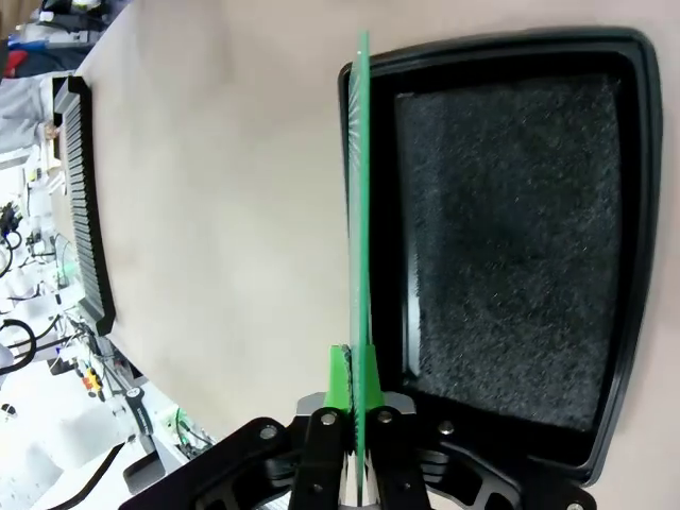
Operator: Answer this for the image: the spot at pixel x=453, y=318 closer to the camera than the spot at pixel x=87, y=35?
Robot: yes
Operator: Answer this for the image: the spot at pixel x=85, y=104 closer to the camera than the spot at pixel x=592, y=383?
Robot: no
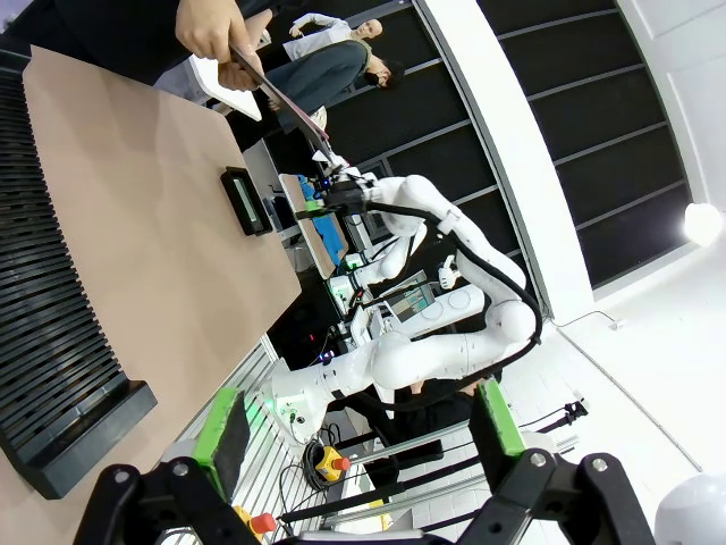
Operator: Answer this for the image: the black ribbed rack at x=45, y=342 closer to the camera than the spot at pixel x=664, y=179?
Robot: yes
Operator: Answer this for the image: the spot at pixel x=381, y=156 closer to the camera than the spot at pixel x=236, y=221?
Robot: no
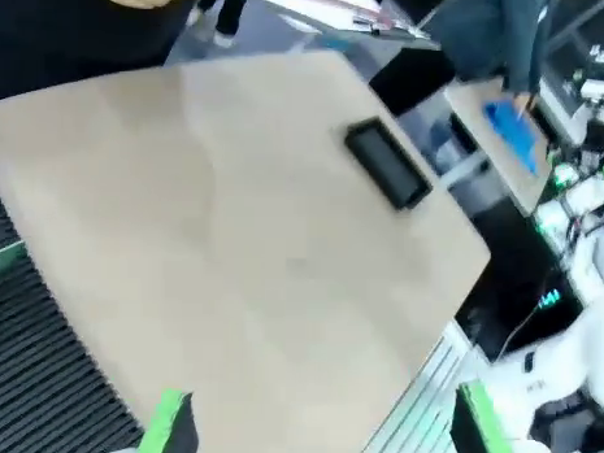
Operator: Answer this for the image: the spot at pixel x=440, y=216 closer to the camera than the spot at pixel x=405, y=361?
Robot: no
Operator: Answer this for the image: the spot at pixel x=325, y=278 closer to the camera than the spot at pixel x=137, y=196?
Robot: no
